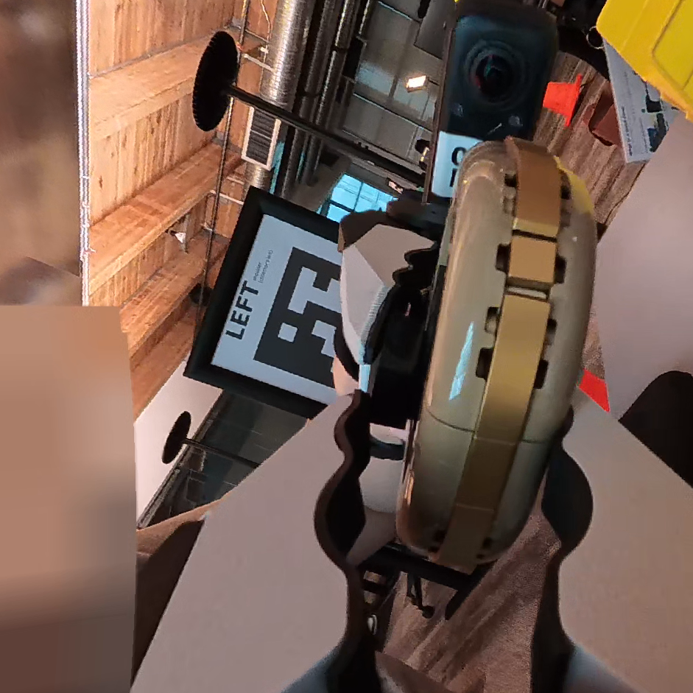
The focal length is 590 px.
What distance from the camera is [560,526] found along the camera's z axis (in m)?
0.101

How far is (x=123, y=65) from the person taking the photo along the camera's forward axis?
18.154 feet

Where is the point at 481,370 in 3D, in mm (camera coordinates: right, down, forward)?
(24, 4, 104)

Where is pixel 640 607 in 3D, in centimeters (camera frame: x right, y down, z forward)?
(3.7, 3.3, 6.6)

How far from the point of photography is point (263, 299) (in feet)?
2.606

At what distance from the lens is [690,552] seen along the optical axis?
74 millimetres

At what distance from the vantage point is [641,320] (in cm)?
40.0

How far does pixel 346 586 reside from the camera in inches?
3.04

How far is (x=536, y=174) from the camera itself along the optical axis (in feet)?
0.365

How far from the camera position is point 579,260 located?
102mm

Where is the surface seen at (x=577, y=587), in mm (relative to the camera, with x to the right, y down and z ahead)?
(30, 32, 71)

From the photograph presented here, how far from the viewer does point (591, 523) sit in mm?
82
